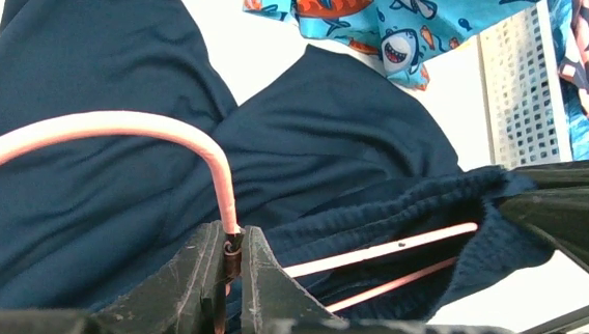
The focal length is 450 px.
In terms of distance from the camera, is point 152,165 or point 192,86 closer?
point 152,165

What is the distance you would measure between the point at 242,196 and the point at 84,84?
5.84 inches

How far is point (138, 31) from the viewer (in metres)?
0.347

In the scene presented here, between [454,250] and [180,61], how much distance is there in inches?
9.82

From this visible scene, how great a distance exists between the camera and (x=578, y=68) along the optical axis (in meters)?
0.467

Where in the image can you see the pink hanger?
[82, 128]

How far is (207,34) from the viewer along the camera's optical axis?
1.317 feet

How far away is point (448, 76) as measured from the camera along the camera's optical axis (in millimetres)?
560

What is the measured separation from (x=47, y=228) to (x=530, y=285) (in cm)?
54.1

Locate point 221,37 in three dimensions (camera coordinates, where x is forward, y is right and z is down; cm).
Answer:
(40.8, -6.7, -11.7)

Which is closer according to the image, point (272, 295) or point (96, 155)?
point (272, 295)

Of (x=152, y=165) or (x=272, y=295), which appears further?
(x=152, y=165)

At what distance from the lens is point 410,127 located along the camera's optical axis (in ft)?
1.543

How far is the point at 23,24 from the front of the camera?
30.1 centimetres

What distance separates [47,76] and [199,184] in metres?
0.134

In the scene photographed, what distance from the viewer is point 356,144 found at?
0.439m

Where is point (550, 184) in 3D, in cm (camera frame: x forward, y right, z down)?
(22.7, 12.2, 0.9)

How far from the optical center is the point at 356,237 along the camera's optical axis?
0.723 ft
